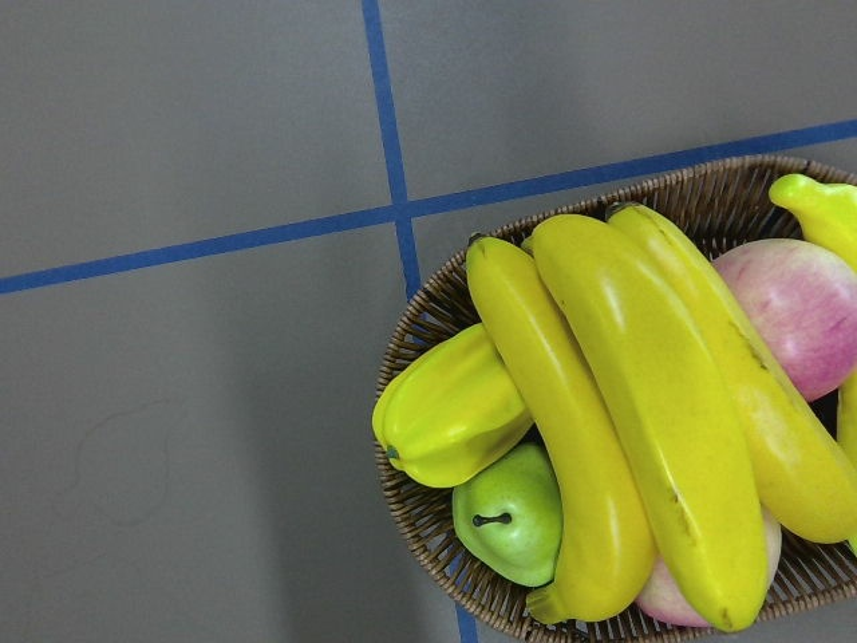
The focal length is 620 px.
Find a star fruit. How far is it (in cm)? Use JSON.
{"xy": [449, 407], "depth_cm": 29.0}
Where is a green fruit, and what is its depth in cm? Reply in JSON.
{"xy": [509, 512], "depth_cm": 28.8}
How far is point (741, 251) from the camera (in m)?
0.302
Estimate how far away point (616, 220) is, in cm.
27.2
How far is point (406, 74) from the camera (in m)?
0.377
